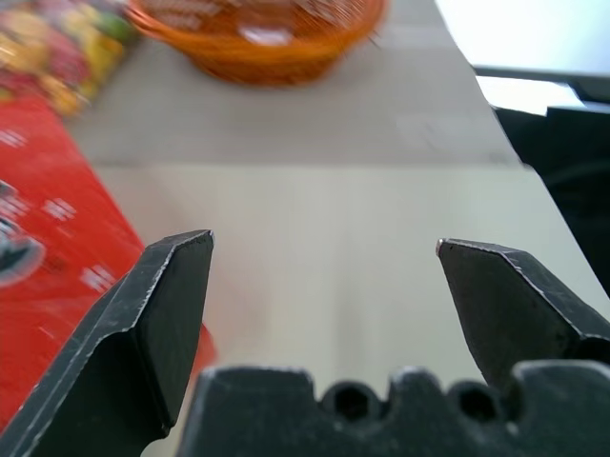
From the camera, how far is the spot at pixel [334, 307]? [millimetres] Answer: About 219 millimeters from the camera.
Looking at this photo, what's the depth of the spot at pixel [152, 342]? [millimetres] Answer: 61 millimeters.
In the actual world, the spot at pixel [334, 307] is how far from the spot at pixel [152, 342]? [millimetres] Answer: My estimate is 166 millimeters.
